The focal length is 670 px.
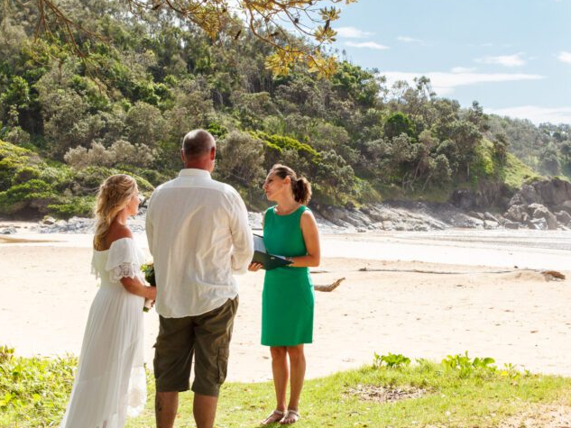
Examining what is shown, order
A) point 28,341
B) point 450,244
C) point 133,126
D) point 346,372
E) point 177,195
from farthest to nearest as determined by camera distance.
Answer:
point 133,126, point 450,244, point 28,341, point 346,372, point 177,195

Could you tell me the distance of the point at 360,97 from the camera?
7562 centimetres

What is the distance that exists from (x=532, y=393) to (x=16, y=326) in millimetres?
7301

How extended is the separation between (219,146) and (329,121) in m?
23.2

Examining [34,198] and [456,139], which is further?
[456,139]

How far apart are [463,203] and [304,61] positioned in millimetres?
63692

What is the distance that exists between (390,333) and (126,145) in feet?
135

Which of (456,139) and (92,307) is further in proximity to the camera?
(456,139)

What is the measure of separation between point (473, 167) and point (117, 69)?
36.7m

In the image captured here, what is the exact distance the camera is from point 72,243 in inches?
1004

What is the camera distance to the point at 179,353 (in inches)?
139

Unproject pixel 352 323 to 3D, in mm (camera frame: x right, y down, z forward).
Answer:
(1002, 1644, 10009)

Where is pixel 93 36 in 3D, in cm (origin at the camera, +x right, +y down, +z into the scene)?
(-152, -141, 545)

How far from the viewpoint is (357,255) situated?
23878 millimetres

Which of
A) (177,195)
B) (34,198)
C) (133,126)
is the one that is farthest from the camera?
(133,126)

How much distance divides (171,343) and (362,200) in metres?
55.3

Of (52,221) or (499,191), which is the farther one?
(499,191)

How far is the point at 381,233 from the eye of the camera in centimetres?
4570

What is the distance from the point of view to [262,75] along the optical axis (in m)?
74.5

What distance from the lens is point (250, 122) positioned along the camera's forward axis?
6279cm

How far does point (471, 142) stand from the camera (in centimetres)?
7038

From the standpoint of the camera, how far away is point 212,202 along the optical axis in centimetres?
339

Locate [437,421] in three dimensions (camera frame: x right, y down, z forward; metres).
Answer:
(0.97, 1.32, 4.23)
